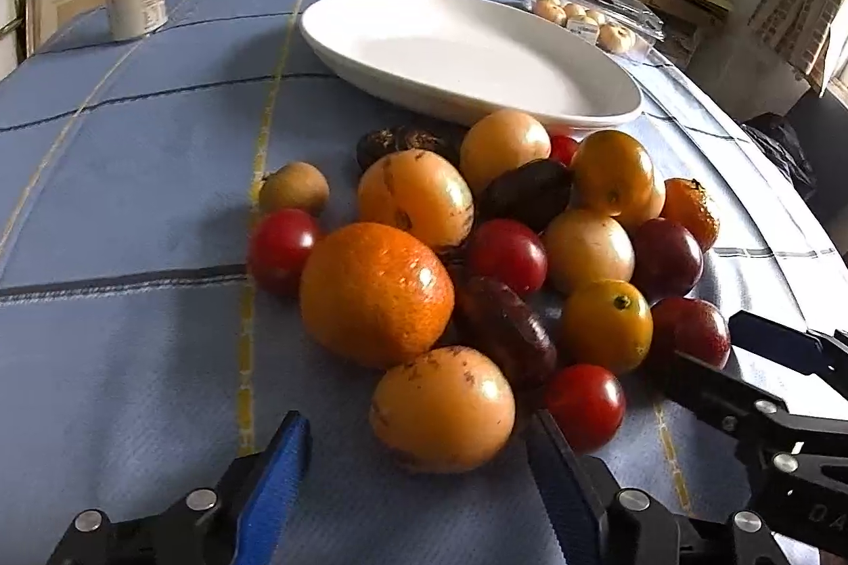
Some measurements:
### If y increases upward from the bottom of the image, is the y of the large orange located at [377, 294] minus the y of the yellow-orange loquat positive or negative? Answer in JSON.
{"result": "positive"}

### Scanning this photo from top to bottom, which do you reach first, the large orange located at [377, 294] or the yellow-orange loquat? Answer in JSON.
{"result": "the large orange"}

